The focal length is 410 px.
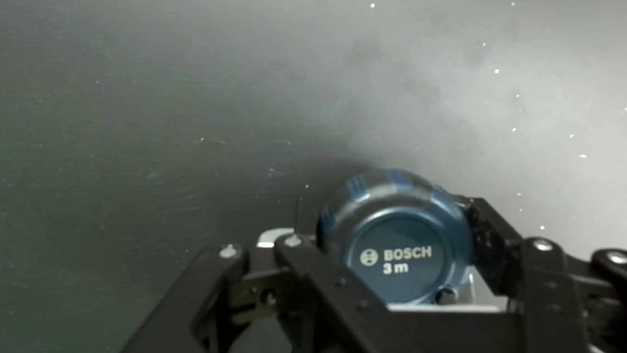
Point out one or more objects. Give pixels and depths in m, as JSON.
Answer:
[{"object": "round blue-and-black plastic-looking tape measure", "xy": [396, 239], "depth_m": 0.149}]

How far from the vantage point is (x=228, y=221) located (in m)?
0.20

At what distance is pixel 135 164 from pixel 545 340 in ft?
0.58

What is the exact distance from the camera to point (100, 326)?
0.687 ft

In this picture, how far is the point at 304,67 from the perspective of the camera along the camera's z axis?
185 millimetres

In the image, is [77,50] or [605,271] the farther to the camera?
[77,50]

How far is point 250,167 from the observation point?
0.635ft

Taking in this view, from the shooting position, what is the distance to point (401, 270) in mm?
151

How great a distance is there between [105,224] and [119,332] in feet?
0.19

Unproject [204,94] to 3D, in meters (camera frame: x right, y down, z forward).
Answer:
(-0.050, -0.038, 0.188)

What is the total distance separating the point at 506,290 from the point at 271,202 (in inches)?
4.28

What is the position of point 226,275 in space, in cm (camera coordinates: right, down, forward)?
(-2.2, 2.5, 10.5)

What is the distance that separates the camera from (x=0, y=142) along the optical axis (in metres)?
0.19

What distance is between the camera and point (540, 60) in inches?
7.35

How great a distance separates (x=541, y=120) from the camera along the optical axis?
0.19 meters

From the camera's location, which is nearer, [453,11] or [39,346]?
[453,11]

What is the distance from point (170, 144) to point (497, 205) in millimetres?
161

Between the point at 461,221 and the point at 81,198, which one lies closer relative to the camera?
the point at 461,221
